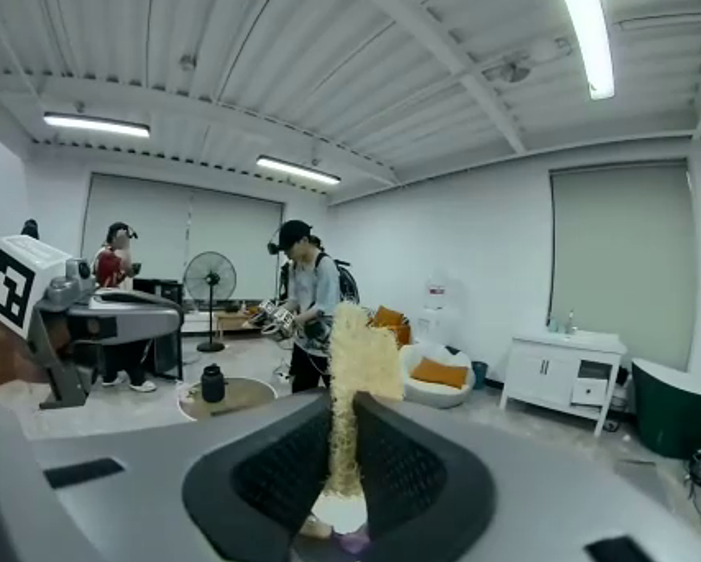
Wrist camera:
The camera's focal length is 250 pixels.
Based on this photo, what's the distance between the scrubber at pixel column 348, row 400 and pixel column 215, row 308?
around 15.4 ft
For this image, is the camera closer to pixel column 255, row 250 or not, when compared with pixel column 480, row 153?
nope
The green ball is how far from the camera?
no green ball in this image
